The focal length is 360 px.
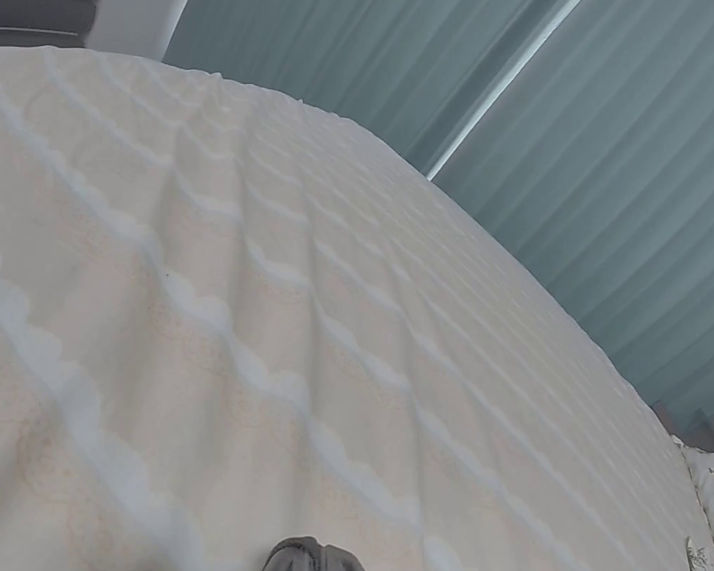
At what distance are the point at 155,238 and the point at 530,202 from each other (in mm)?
1465

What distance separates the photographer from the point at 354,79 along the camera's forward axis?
4.826ft

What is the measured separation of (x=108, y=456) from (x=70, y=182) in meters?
0.175

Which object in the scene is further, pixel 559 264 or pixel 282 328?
pixel 559 264

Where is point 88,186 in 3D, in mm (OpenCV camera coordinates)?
(-158, -67, 186)

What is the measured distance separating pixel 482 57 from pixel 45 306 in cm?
159.0

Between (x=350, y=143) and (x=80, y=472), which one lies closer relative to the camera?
(x=80, y=472)

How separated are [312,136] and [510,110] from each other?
1040 millimetres

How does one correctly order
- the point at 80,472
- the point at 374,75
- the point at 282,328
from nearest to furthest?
the point at 80,472, the point at 282,328, the point at 374,75

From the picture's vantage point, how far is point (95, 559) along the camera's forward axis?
65mm

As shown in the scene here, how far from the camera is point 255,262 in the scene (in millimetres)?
221

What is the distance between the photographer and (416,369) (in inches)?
9.71

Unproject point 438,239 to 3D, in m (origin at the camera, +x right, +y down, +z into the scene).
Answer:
(0.130, -0.075, 0.589)

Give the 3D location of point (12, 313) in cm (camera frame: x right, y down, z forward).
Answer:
(-12.9, 0.4, 10.2)

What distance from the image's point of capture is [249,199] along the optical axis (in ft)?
0.939

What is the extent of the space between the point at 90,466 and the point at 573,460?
0.401 meters

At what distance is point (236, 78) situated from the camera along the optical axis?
5.353ft

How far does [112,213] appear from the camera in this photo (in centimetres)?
17.8

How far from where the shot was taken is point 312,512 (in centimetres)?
11.8

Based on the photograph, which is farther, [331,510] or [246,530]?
[331,510]

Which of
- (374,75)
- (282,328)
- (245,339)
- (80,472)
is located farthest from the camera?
(374,75)

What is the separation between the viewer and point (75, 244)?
147 mm

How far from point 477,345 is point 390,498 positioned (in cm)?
23.8
